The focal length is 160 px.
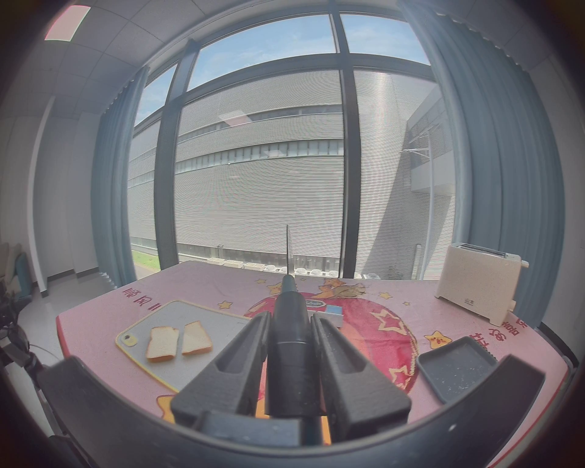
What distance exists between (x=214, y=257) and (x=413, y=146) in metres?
1.541

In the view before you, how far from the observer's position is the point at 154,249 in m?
1.351

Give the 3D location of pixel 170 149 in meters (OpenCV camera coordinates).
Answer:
(-1.058, -0.746, 1.076)

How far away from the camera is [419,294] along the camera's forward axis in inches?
15.20

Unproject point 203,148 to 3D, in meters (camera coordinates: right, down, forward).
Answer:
(-0.684, -0.666, 1.044)

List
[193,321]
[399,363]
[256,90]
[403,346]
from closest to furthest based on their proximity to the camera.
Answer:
[399,363], [403,346], [193,321], [256,90]

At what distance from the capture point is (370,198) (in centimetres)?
79.0

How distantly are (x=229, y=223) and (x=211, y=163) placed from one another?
0.476 m

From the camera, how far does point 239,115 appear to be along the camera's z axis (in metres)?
0.927

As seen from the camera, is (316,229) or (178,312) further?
(316,229)

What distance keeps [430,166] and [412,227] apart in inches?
14.45

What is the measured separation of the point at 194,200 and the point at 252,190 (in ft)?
1.769

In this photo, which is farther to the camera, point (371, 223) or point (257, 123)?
point (257, 123)

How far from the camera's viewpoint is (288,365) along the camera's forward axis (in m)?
0.057

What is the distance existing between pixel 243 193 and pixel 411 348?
1091mm

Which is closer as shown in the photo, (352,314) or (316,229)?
(352,314)

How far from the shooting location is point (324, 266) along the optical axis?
97.7 cm

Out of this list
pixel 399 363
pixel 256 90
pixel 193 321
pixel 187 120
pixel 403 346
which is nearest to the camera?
pixel 399 363

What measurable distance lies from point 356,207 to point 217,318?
0.699 meters

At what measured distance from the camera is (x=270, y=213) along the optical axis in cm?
100.3

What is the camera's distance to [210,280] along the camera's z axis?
490mm

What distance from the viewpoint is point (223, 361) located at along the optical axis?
1.89 inches

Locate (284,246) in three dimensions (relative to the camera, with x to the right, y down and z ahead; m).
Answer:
(-0.045, 0.074, 1.015)
